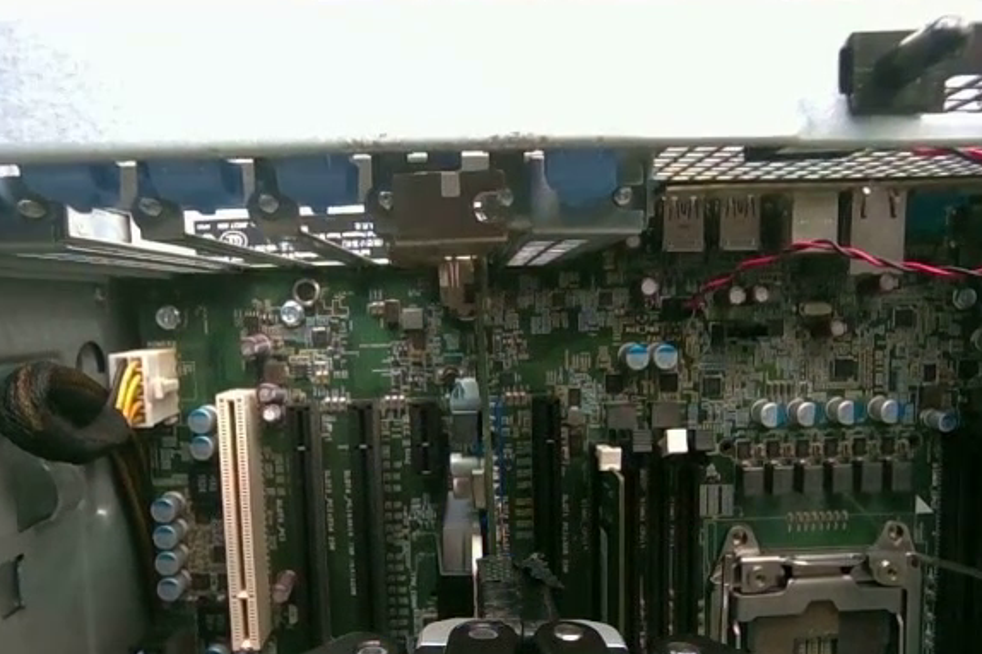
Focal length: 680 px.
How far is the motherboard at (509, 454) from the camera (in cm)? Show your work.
Actual span ~ 27.3 cm
Opposite edges: (153, 454), (941, 454)
Span in pixels = 941 - 153 = 788 px
Depth = focal length * actual span / span in pixels = 680 * 27.3 / 788 = 23.6 cm
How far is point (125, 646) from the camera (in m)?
0.222
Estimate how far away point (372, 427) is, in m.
0.228
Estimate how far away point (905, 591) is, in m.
0.236
